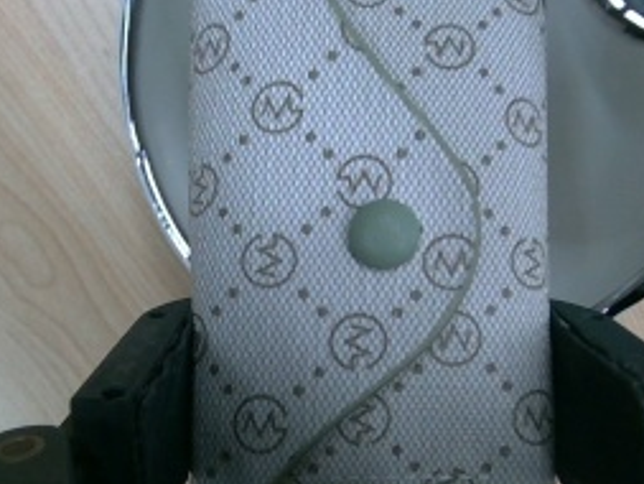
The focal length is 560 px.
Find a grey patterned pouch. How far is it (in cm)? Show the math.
Location: (367, 238)
Edge pixels: (194, 263), (546, 260)
Size in the image = √((546 - 194)² + (263 - 260)²) = 352 px
True size ≈ 5.3 cm
Distance = focal length · true size / size in the image = 560 · 5.3 / 352 = 8.4 cm
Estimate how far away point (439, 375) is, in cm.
8.1
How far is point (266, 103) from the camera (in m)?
0.082
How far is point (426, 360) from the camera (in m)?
0.081
